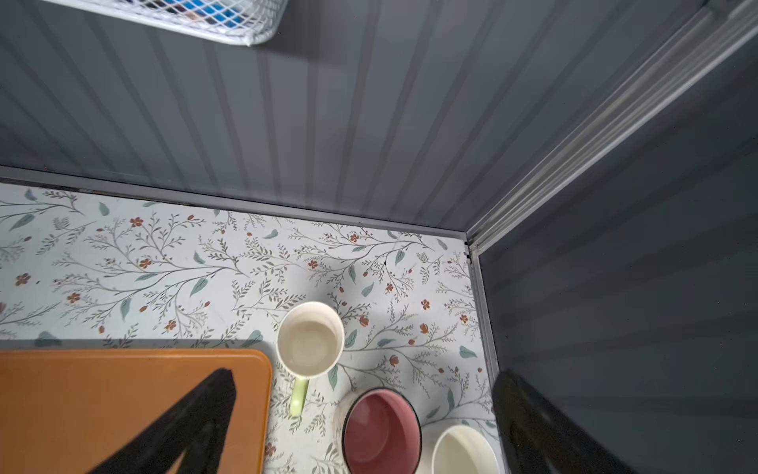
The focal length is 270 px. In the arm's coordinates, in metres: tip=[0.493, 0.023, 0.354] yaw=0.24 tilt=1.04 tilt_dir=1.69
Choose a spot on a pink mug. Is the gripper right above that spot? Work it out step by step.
Pink mug: at (381, 430)
Spot straight below the gripper: (318, 404)
Offset right in the image ≈ 0.091 m
Offset up in the image ≈ -0.028 m
Image right, in the arm's axes = (cos(yaw), sin(yaw)) = (cos(0.24), sin(0.24)) = (0.971, 0.238)
Image up, in the arm's axes = (-sin(yaw), cos(yaw)) = (-0.238, 0.971)
Move = offset right × image right + offset up × image up = 0.091 × (0.971, 0.238) + (-0.028) × (-0.238, 0.971) = (0.095, -0.006) m
New position = tip + move = (0.493, 0.023) + (0.095, -0.006) = (0.588, 0.017) m
Length of the move = √(0.095² + (-0.006)²) = 0.095 m
Lined up (within 0.02 m)? 0.095 ≥ 0.02, so no
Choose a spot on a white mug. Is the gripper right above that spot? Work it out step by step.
White mug: at (466, 452)
Spot straight below the gripper: (318, 404)
Offset right in the image ≈ 0.196 m
Offset up in the image ≈ -0.048 m
Image right, in the arm's axes = (cos(yaw), sin(yaw)) = (cos(0.24), sin(0.24)) = (0.971, 0.238)
Image up, in the arm's axes = (-sin(yaw), cos(yaw)) = (-0.238, 0.971)
Move = offset right × image right + offset up × image up = 0.196 × (0.971, 0.238) + (-0.048) × (-0.238, 0.971) = (0.202, 0.000) m
New position = tip + move = (0.493, 0.023) + (0.202, 0.000) = (0.695, 0.023) m
Length of the move = √(0.202² + 0.000²) = 0.202 m
Lined up (within 0.02 m)? 0.202 ≥ 0.02, so no
